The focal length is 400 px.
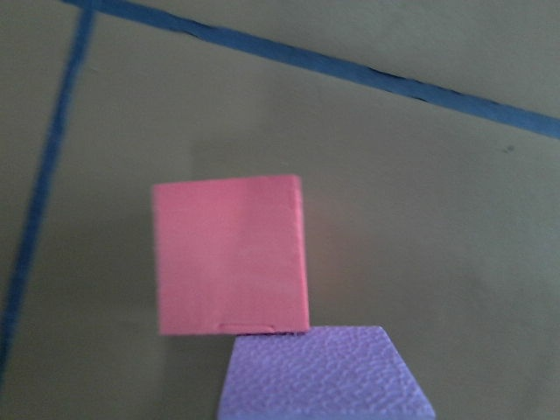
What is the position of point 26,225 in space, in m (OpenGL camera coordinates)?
(-0.146, -0.010, -0.233)

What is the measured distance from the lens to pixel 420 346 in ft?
0.717

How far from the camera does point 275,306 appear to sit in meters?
0.160

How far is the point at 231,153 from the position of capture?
0.224 m

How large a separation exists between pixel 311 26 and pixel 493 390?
21.9 cm

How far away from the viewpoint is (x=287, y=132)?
8.74 inches

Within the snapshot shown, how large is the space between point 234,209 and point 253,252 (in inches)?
0.74

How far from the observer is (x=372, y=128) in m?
0.219

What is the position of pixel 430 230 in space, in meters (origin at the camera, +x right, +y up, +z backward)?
(0.080, -0.012, -0.217)

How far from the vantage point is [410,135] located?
21.8 cm

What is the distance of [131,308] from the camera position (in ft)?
0.751

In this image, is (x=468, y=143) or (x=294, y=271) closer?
(x=294, y=271)

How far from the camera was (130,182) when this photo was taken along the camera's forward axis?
0.228 m

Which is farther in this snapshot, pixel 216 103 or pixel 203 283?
pixel 216 103

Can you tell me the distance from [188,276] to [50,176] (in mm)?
125

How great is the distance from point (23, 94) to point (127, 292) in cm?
12.9

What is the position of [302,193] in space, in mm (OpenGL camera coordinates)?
(12, 8, -222)

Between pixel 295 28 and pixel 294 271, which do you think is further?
pixel 295 28

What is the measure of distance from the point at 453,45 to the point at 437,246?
10.7 centimetres

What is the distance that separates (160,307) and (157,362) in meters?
0.080

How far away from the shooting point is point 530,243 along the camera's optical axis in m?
0.214
